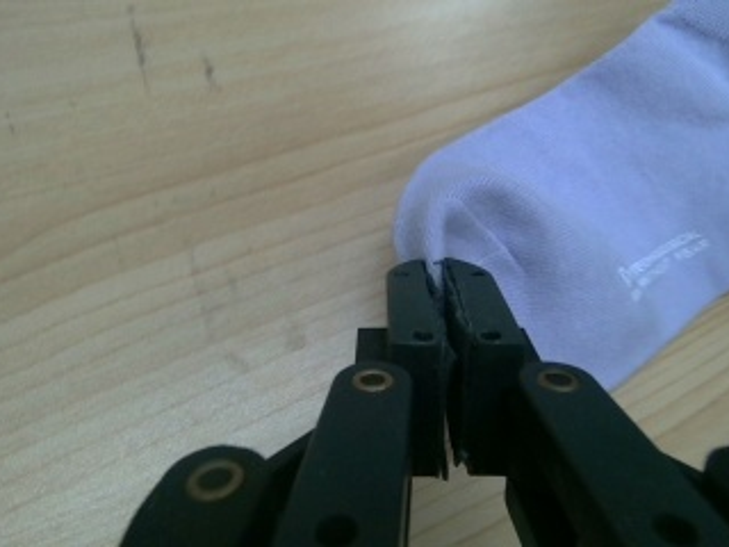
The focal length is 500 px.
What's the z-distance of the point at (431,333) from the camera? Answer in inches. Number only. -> 3.2
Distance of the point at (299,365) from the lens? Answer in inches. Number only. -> 5.2
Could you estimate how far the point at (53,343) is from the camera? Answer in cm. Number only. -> 13.2
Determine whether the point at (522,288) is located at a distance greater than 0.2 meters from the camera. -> nope
